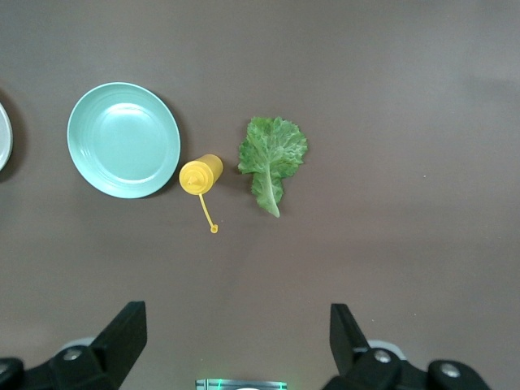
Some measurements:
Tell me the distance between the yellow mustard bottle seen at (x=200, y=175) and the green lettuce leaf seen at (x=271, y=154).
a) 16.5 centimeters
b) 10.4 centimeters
a
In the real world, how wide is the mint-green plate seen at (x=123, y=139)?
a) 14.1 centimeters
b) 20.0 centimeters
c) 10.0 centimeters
b
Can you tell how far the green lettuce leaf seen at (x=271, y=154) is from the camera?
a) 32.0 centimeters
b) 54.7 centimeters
b
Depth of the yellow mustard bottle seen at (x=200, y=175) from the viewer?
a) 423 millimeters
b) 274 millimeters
a
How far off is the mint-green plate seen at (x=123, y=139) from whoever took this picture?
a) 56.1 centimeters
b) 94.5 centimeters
a
